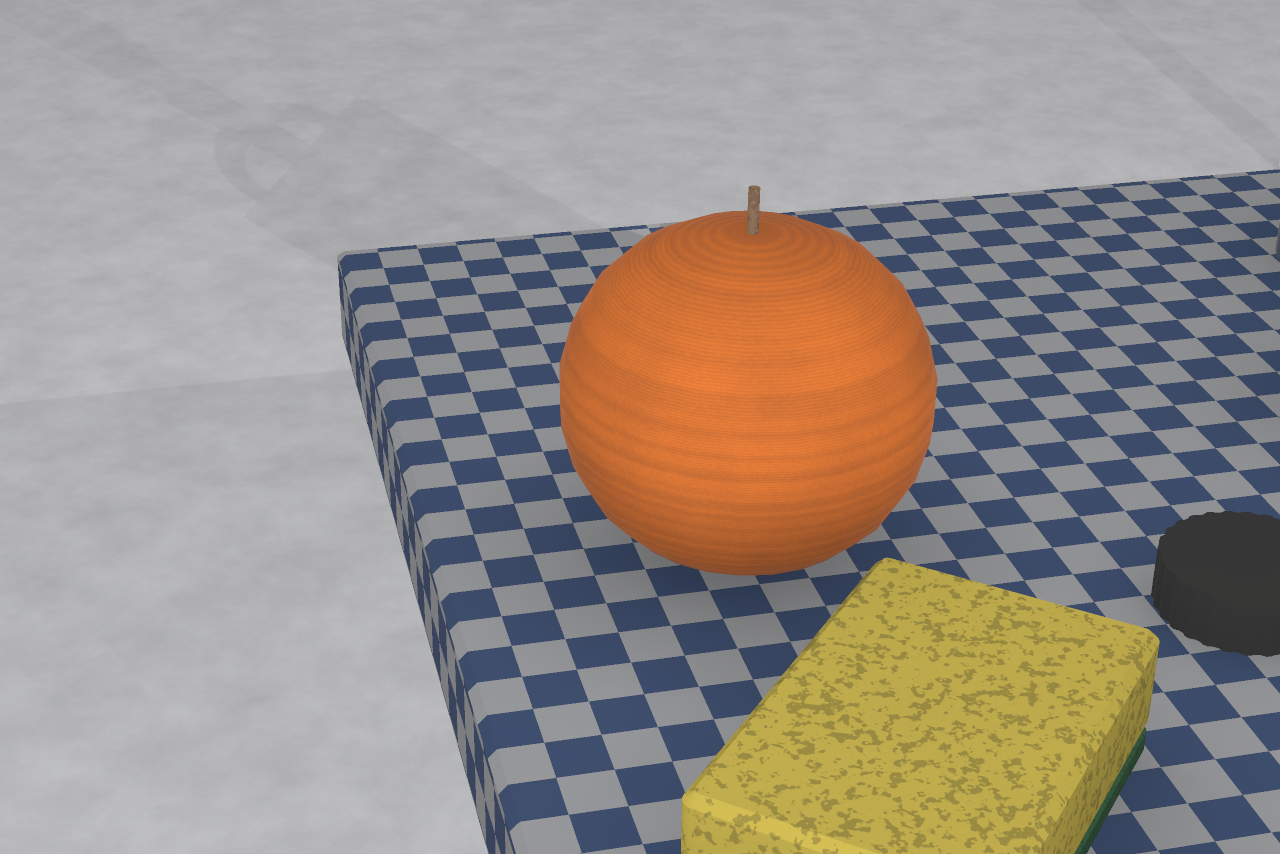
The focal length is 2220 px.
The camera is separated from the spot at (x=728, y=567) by 47.3 cm.
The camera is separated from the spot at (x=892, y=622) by 42.6 cm.
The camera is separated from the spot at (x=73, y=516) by 192.1 cm.
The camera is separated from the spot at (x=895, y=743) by 39.2 cm.
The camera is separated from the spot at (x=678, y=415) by 45.0 cm.
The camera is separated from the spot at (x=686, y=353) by 45.0 cm.
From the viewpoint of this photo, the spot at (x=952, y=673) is 41.1 cm away.
